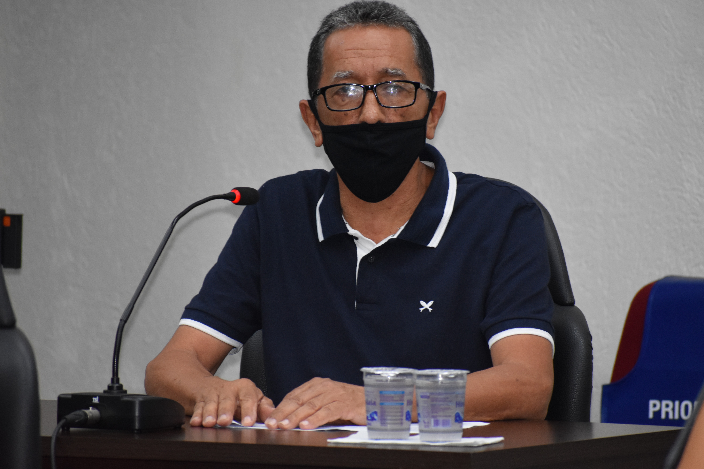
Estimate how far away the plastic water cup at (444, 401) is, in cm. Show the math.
Edges: (441, 369), (441, 441)
Real size ≈ 9.2 cm
Apparent size = 441 - 369 = 72 px
Focal length ≈ 7560 px
Distance = focal length × real size / apparent size = 7560 × 9.2 / 72 = 966.0 cm
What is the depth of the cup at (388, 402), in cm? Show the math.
Edges: (388, 366), (388, 439)
Real size ≈ 9.2 cm
Apparent size = 439 - 366 = 73 px
Distance = focal length × real size / apparent size = 7560 × 9.2 / 73 = 952.8 cm
